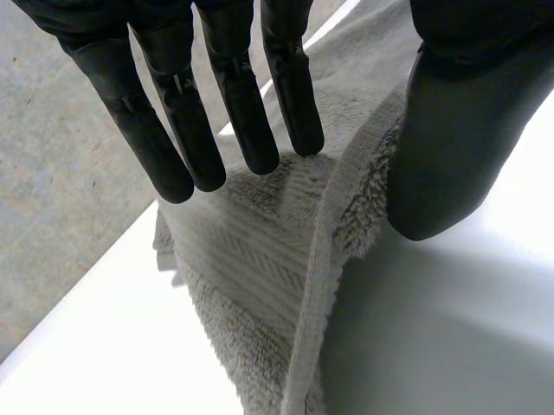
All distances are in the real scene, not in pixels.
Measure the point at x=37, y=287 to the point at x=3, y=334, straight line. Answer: 0.088 metres.
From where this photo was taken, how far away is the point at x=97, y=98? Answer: 0.610 metres.
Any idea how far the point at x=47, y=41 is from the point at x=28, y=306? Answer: 0.452 metres.
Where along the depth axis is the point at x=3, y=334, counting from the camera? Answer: 0.565 metres.
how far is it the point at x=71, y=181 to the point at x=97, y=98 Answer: 0.157 metres.
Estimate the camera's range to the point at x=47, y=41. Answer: 0.567 metres.
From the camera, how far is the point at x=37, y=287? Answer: 0.584 metres.
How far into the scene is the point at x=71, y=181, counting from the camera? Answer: 0.598 metres.
